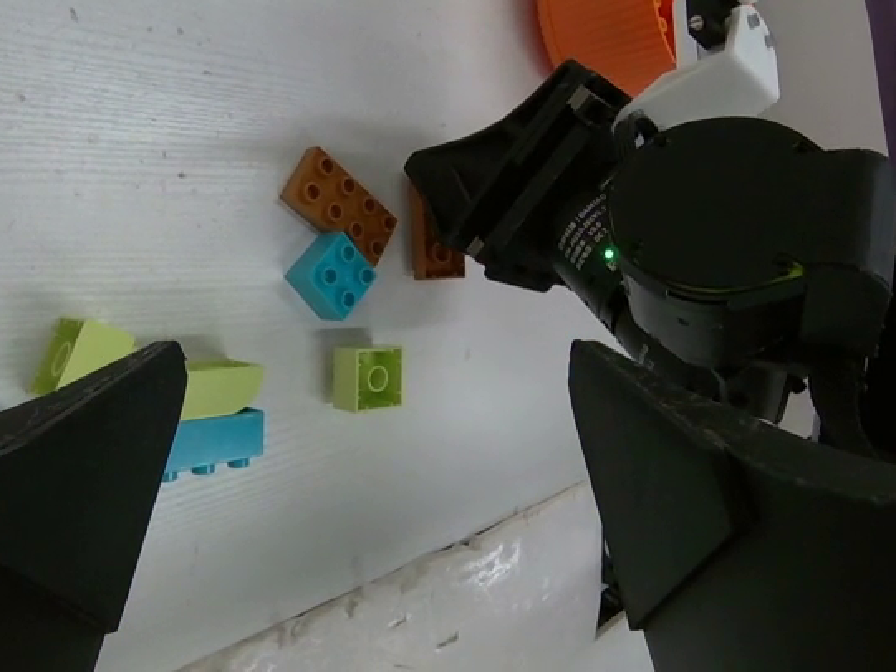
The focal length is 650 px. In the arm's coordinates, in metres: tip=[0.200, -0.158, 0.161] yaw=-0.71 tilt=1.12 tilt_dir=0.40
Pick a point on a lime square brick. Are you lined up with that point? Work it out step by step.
Lime square brick: pixel (368, 373)
Spot straight below the gripper: (130, 339)
Gap right in the image ≈ 0.111 m
Gap up in the image ≈ -0.020 m
Image right, in the arm's axes = (cos(yaw), sin(yaw)) = (cos(-0.71), sin(-0.71)) = (0.758, -0.652)
Image up, in the arm's axes = (-sin(yaw), cos(yaw)) = (0.652, 0.758)
Move = gap right * image right + gap up * image up = 0.111 * (0.758, -0.652) + (-0.020) * (0.652, 0.758) = (0.071, -0.088) m
Target = tip + move = (0.200, -0.158) + (0.071, -0.088) = (0.271, -0.246) m
Length of the move = sqrt(0.071^2 + (-0.088)^2) = 0.113 m
Lined up (within 0.02 m)? 0.113 >= 0.02, so no
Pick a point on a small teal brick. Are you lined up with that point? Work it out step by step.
Small teal brick: pixel (332, 275)
Spot straight below the gripper: (130, 339)
Gap right in the image ≈ 0.089 m
Gap up in the image ≈ 0.029 m
Image right, in the arm's axes = (cos(yaw), sin(yaw)) = (cos(-0.71), sin(-0.71)) = (0.758, -0.652)
Image up, in the arm's axes = (-sin(yaw), cos(yaw)) = (0.652, 0.758)
Move = gap right * image right + gap up * image up = 0.089 * (0.758, -0.652) + 0.029 * (0.652, 0.758) = (0.086, -0.036) m
Target = tip + move = (0.200, -0.158) + (0.086, -0.036) = (0.286, -0.194) m
Length of the move = sqrt(0.086^2 + (-0.036)^2) = 0.093 m
Lined up (within 0.02 m)? 0.093 >= 0.02, so no
